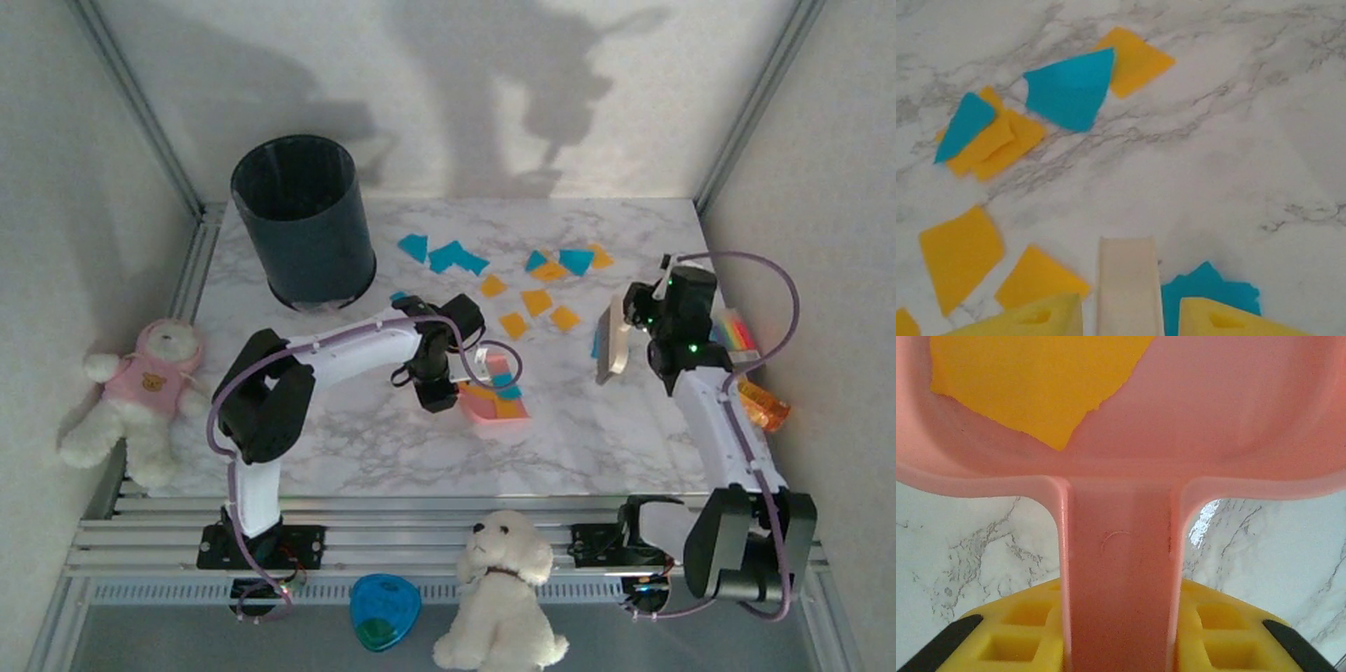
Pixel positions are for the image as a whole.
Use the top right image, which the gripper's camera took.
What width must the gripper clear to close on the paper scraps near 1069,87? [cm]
Roughly 7 centimetres.
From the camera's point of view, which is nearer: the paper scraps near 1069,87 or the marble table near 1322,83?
The marble table sits closer.
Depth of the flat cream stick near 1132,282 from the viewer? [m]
Roughly 0.10 metres.
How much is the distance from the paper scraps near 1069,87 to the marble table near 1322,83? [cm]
About 19 centimetres.
